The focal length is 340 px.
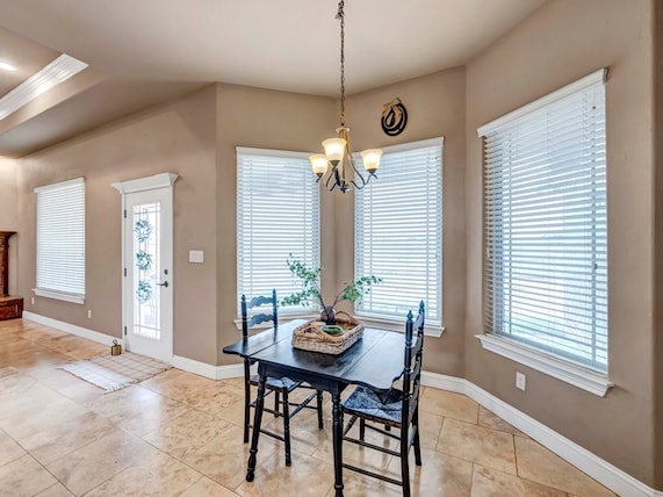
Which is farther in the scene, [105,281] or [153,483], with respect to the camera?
[105,281]

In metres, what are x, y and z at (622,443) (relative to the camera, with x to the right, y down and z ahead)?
(1.66, 1.11, 1.99)

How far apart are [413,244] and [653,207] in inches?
70.7

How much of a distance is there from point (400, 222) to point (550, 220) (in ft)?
4.40

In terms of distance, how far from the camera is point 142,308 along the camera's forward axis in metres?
4.13

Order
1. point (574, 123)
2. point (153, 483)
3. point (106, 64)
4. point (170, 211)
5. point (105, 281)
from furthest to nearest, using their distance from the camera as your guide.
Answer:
point (105, 281) > point (170, 211) > point (106, 64) > point (574, 123) > point (153, 483)

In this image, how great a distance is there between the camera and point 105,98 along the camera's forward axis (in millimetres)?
3695

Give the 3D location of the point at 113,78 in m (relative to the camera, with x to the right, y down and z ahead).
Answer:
(-2.19, -1.71, 3.27)

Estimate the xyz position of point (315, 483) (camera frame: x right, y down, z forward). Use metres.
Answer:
(-0.10, 1.38, 1.97)

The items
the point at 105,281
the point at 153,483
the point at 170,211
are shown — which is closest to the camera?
the point at 153,483

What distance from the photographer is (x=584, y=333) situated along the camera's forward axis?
2235 mm

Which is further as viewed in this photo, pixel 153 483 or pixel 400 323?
pixel 400 323

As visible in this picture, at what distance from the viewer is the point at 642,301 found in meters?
1.91

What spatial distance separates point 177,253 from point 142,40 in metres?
2.09

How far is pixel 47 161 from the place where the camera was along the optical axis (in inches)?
215

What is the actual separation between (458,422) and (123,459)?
244 centimetres

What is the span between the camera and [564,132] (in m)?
2.34

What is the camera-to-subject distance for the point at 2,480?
192cm

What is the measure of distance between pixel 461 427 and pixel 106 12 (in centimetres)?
407

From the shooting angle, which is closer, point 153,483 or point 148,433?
point 153,483

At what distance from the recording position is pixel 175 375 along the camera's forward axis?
355 cm

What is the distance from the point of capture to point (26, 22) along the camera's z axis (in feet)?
8.10

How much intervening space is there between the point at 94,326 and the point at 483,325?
5.10 metres
